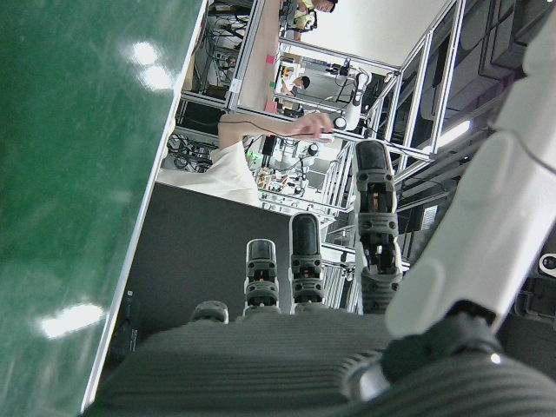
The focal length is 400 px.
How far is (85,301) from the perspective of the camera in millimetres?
185

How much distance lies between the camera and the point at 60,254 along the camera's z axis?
14.7 centimetres

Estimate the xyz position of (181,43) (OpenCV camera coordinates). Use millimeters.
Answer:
(-55, -95, 227)

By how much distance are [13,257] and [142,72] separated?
0.326 ft

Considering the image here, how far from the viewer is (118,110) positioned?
16.5 cm

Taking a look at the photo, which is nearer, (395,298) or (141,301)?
(395,298)

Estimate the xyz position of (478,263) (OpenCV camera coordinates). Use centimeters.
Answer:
(3.3, 0.9, 6.8)

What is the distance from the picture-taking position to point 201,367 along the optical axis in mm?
80

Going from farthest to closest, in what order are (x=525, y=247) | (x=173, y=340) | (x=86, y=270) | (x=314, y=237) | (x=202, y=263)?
(x=202, y=263)
(x=314, y=237)
(x=86, y=270)
(x=173, y=340)
(x=525, y=247)

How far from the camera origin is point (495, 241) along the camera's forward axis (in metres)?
0.067

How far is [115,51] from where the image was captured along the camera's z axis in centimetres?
14.8

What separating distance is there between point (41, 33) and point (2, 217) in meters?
0.050

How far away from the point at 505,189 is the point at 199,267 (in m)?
0.550

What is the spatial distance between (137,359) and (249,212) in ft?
1.585

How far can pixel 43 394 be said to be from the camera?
0.163 meters

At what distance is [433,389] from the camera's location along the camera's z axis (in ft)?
0.199

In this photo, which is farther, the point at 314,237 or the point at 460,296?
the point at 314,237

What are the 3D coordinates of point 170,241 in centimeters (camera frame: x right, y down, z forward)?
(-15.7, 4.3, 58.3)

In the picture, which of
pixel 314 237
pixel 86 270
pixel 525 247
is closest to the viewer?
pixel 525 247

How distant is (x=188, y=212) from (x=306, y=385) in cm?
51.6

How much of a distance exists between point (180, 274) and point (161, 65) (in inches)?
17.09

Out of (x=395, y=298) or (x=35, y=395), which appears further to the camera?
(x=35, y=395)

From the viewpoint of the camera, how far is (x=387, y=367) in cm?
7.5
